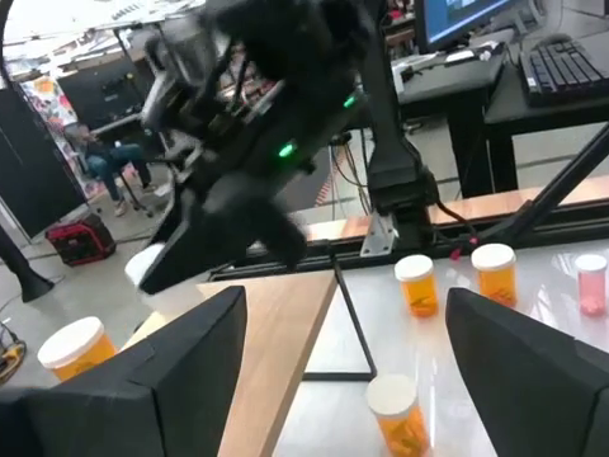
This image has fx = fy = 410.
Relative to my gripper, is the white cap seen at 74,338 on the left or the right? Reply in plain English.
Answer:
To grasp the white cap seen at 74,338, the jaws have to slide left.
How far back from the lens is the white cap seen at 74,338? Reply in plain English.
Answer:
The distance from the camera to the white cap seen at 74,338 is 302 mm.
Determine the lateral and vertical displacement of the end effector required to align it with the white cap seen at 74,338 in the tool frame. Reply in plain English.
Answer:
The sideways and vertical offset from the gripper's axis to the white cap seen at 74,338 is 186 mm to the left and 121 mm down.
